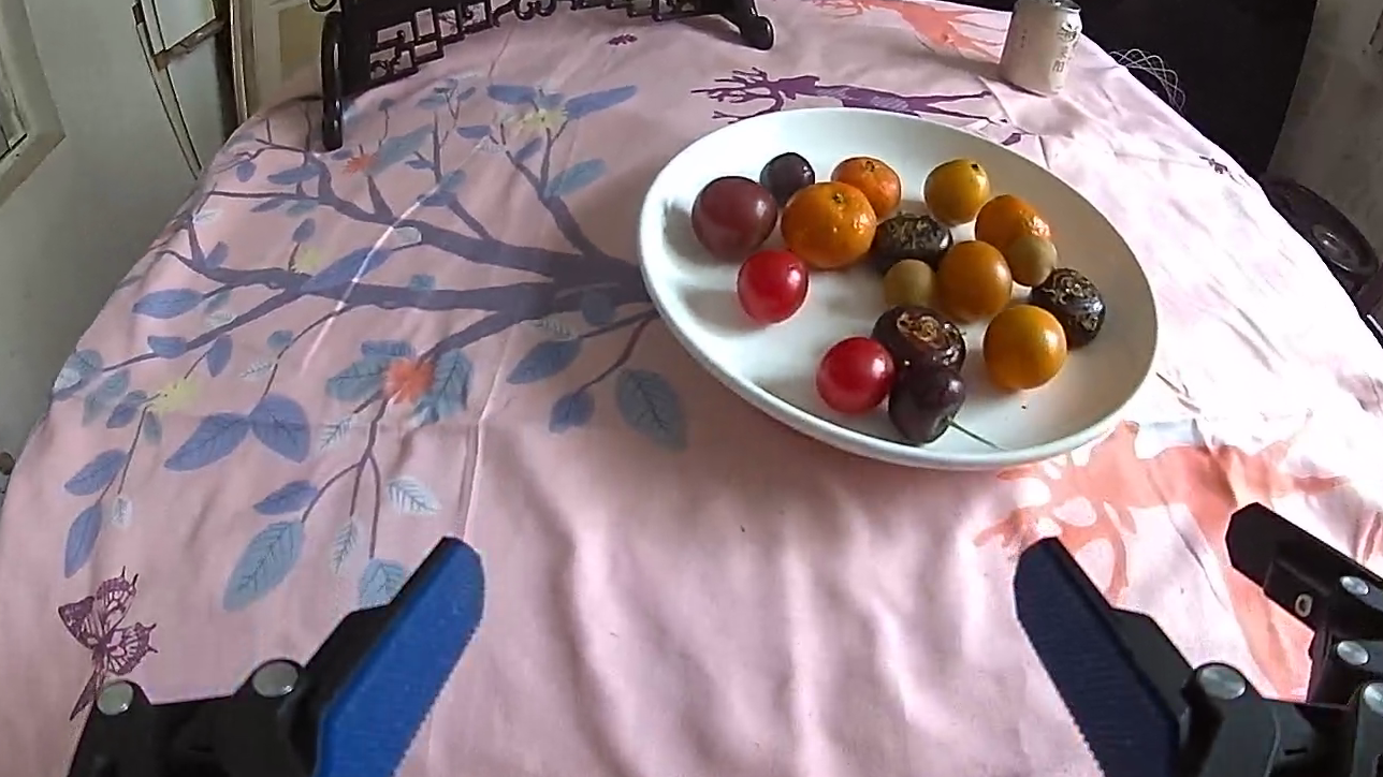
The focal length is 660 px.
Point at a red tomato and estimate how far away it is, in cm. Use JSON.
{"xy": [773, 280], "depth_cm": 27.5}
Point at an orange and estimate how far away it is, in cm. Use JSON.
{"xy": [827, 222], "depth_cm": 29.6}
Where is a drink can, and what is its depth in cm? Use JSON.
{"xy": [1047, 24], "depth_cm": 47.5}
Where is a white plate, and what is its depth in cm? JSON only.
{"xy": [1095, 372], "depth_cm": 27.3}
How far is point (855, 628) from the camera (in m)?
0.206
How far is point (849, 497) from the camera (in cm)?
24.1
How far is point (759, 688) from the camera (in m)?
0.190
